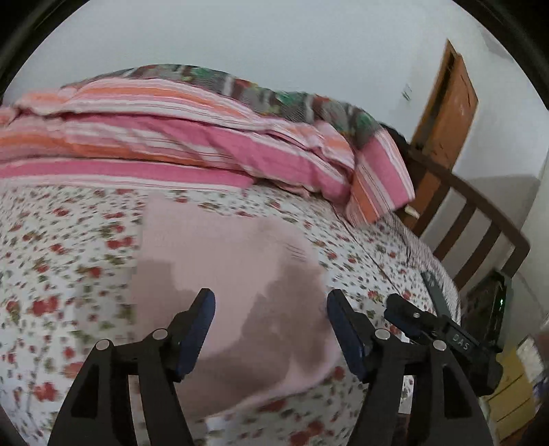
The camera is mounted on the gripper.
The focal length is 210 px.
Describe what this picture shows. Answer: Two black gripper fingers reach over a bed with a floral sheet, where a pale pink cloth lies in front of a folded striped blanket.
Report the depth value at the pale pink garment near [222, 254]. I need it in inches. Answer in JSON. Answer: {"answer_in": 10.5}
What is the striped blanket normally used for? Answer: Keeping warm in bed
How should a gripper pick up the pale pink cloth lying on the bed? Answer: Pinch a fold or edge gently
